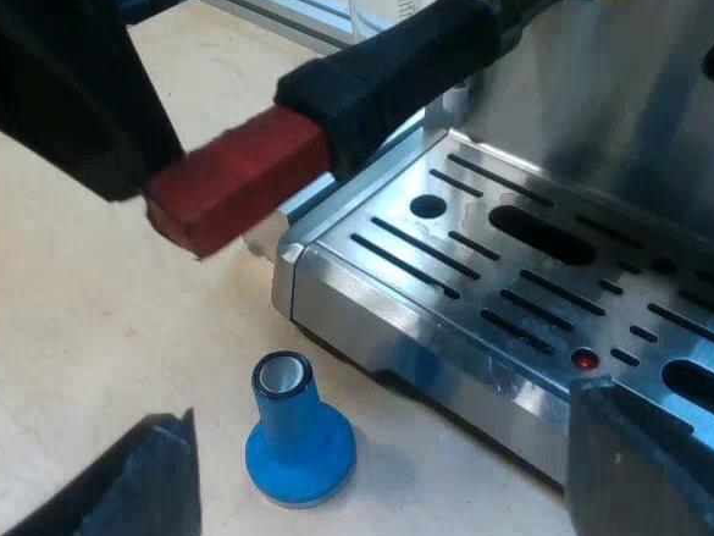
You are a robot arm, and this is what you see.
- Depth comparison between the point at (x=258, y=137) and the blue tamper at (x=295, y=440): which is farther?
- Of the point at (x=258, y=137) and the blue tamper at (x=295, y=440), the one farther from the camera is the blue tamper at (x=295, y=440).
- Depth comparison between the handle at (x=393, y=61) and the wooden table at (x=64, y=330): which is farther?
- Of the handle at (x=393, y=61) and the wooden table at (x=64, y=330), the one farther from the camera is the wooden table.
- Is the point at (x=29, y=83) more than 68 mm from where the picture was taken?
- yes
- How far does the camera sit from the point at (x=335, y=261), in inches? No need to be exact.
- The point at (x=335, y=261) sits 14 in from the camera.
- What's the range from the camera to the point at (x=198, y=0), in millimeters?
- Measured from the camera, the point at (x=198, y=0) is 684 mm away.
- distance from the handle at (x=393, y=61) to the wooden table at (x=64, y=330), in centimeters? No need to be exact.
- As the crow flies, the handle at (x=393, y=61) to the wooden table at (x=64, y=330) is 28 cm.
